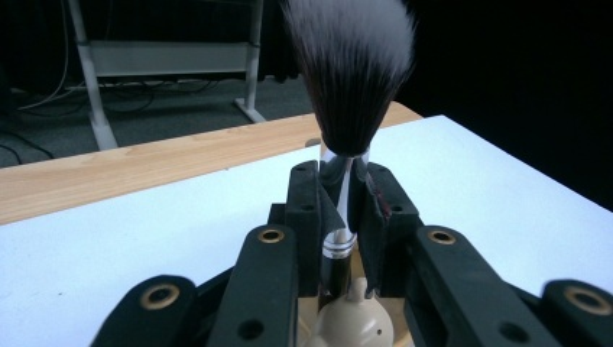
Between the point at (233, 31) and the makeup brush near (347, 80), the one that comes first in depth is the makeup brush near (347, 80).
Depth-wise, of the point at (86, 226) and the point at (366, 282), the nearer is the point at (366, 282).
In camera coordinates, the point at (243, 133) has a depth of 0.404 m.
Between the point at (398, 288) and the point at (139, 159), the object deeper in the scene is the point at (139, 159).
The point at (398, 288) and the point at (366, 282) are 0.011 m apart.
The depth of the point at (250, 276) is 0.058 m.
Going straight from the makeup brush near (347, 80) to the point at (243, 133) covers 0.347 m.
